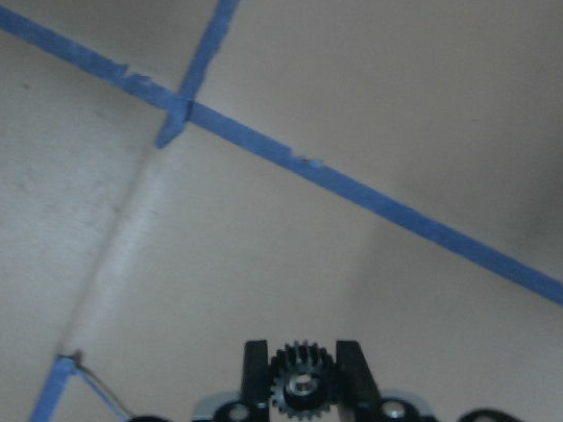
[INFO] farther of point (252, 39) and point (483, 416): point (252, 39)
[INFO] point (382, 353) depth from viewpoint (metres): 0.240
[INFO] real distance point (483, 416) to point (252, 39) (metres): 0.174
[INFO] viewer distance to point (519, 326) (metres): 0.238
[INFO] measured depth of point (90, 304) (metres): 0.238
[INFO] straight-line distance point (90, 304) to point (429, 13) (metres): 0.211
